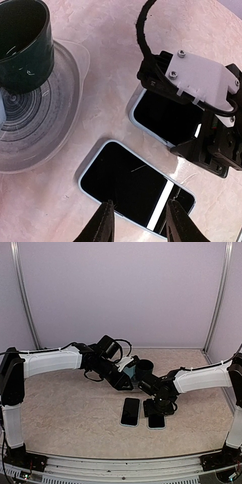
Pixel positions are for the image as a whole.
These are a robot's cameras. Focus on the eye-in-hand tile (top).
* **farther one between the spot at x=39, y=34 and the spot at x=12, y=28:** spot at x=12, y=28
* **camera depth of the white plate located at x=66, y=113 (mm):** 209
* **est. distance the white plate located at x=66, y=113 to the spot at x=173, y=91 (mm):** 131
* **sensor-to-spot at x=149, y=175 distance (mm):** 212
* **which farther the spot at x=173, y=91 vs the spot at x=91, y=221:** spot at x=173, y=91
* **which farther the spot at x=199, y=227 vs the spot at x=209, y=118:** spot at x=199, y=227
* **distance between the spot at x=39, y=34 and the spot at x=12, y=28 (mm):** 86
